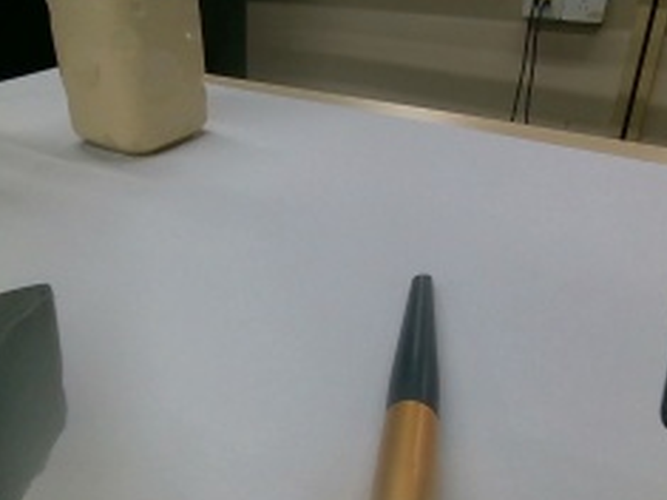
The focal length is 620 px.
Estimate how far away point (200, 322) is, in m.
0.257
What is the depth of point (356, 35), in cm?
157.2
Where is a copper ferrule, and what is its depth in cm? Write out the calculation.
Position in the image: (404, 484)
Opposite edges: (378, 457), (434, 466)
Size in pixels = sqrt((434 - 378)**2 + (466 - 457)**2) = 57 px
Actual size ~ 1.6 cm
Distance = focal length * actual size / size in pixels = 620 * 1.6 / 57 = 17.4 cm
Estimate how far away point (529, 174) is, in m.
0.387
